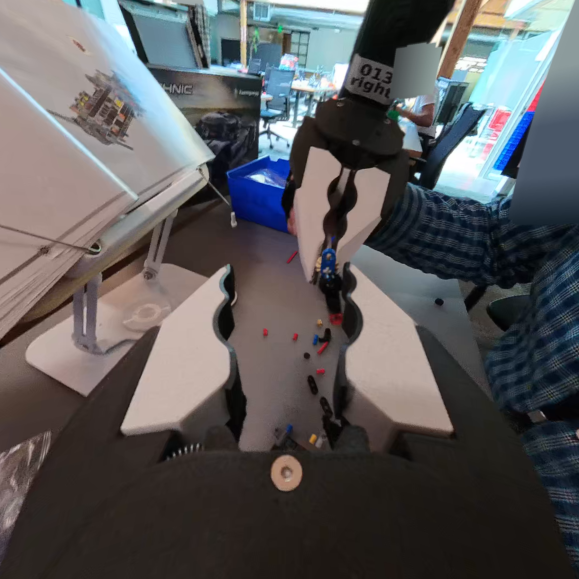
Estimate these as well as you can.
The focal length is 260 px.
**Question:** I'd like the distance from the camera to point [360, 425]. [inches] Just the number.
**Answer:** 2.7

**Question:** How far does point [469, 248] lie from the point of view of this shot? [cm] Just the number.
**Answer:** 33.0

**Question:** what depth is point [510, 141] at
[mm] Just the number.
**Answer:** 3674

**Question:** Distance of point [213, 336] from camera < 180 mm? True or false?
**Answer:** True

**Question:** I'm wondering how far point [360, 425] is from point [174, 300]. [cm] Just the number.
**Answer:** 36.8

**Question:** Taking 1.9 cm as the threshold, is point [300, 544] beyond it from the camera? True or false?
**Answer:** True

